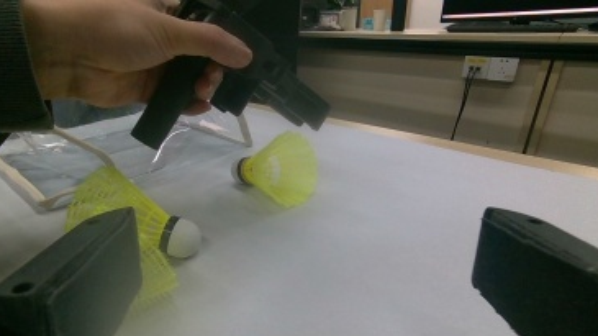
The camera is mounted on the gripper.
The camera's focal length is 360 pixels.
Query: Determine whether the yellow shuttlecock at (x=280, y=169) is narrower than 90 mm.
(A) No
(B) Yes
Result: B
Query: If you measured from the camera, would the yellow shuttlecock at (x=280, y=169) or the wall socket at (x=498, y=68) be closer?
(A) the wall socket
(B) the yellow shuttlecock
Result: B
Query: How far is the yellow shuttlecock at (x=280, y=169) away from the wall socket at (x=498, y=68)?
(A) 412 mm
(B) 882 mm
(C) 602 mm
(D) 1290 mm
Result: D
